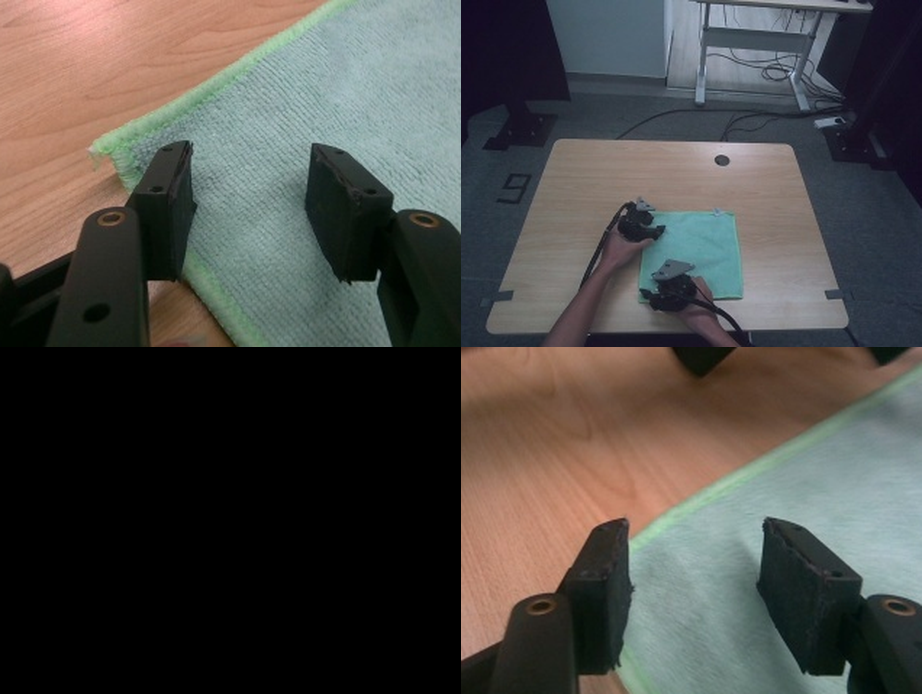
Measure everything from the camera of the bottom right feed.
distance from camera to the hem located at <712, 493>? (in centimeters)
That's 13.7 centimeters.
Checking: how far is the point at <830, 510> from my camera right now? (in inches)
It's roughly 5.2 inches from the lens.
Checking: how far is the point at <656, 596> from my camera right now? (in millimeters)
It's about 113 millimeters away.
